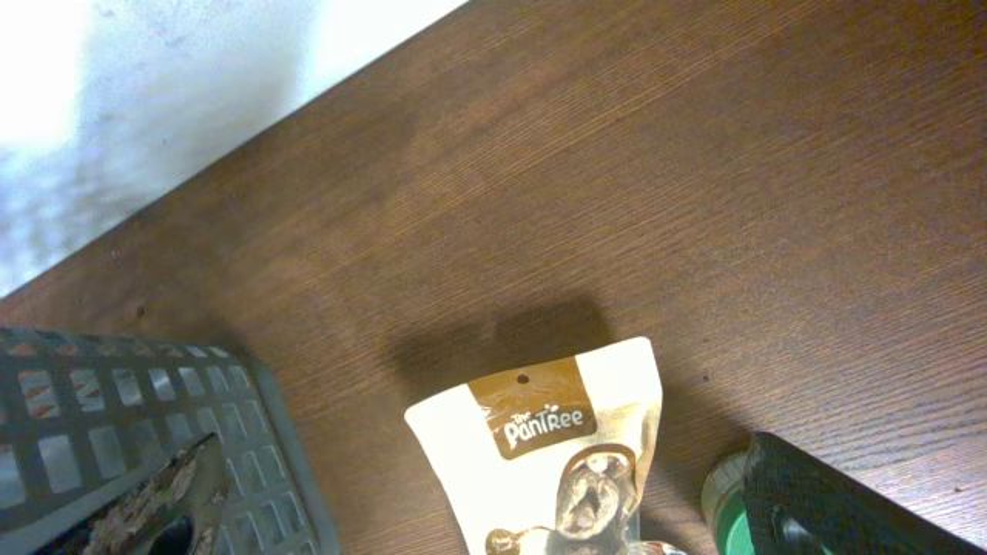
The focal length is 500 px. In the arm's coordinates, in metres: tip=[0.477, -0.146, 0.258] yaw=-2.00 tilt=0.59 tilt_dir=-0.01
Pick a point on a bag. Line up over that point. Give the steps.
Bag: pixel (535, 437)
Going straight down, the gripper lands at: (583, 369)
Gap right in the image ≈ -0.033 m
Gap up in the image ≈ -0.046 m
Image right, in the arm's axes = (cos(yaw), sin(yaw)) = (cos(-2.00), sin(-2.00)) = (-0.416, -0.909)
Image up, in the arm's axes = (-sin(yaw), cos(yaw)) = (0.909, -0.416)
Move = gap right · image right + gap up · image up = -0.033 · (-0.416, -0.909) + (-0.046) · (0.909, -0.416) = (-0.028, 0.049) m
New position = tip + move = (0.477, -0.146) + (-0.028, 0.049) = (0.449, -0.097) m
Distance to move = √((-0.028)² + 0.049²) = 0.056 m
Lined up to begin with (within 0.02 m)? 0.056 ≥ 0.02, so no
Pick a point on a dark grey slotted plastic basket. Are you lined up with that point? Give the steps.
Dark grey slotted plastic basket: pixel (111, 400)
Going straight down, the gripper lands at: (583, 369)
Gap right in the image ≈ -0.244 m
Gap up in the image ≈ -0.016 m
Image right, in the arm's axes = (cos(yaw), sin(yaw)) = (cos(-2.00), sin(-2.00)) = (-0.416, -0.909)
Image up, in the arm's axes = (-sin(yaw), cos(yaw)) = (0.909, -0.416)
Move = gap right · image right + gap up · image up = -0.244 · (-0.416, -0.909) + (-0.016) · (0.909, -0.416) = (0.087, 0.228) m
New position = tip + move = (0.477, -0.146) + (0.087, 0.228) = (0.564, 0.082) m
Distance to move = √(0.087² + 0.228²) = 0.244 m
Lined up (within 0.02 m)? 0.244 ≥ 0.02, so no
